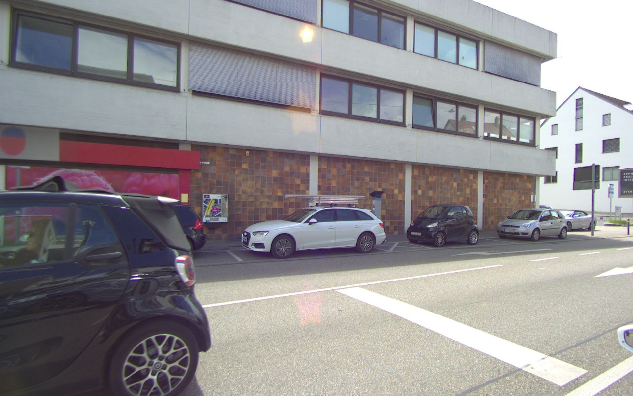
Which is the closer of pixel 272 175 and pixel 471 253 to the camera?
pixel 471 253

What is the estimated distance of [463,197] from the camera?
719 inches

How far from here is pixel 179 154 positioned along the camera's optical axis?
11.6 meters

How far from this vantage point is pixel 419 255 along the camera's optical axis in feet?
31.4

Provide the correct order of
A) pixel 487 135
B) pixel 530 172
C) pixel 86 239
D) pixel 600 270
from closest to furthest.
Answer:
pixel 86 239 < pixel 600 270 < pixel 487 135 < pixel 530 172

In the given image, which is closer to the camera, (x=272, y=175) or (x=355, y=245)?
(x=355, y=245)

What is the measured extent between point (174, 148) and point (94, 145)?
2.41 meters

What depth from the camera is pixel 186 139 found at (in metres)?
12.0

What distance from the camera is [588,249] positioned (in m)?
11.2

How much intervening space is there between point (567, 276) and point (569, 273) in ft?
1.50

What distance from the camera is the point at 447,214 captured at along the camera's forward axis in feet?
40.6

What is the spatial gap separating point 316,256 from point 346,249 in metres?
1.65

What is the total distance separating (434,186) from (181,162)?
12456 mm

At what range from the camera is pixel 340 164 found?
14824 mm

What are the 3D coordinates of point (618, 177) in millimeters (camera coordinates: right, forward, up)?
(30294, 32780, 2204)

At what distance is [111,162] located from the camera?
10896mm

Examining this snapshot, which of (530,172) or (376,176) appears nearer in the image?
(376,176)

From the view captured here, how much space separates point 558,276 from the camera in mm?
6775

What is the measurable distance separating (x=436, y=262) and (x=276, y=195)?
23.7ft

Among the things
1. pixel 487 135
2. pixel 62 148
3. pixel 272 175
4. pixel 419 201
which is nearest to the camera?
pixel 62 148

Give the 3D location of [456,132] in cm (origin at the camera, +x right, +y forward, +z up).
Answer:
(761, 1795, 362)

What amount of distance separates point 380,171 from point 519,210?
7.86 metres

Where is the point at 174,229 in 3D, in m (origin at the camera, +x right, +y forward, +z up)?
(-1.12, 2.50, -0.22)
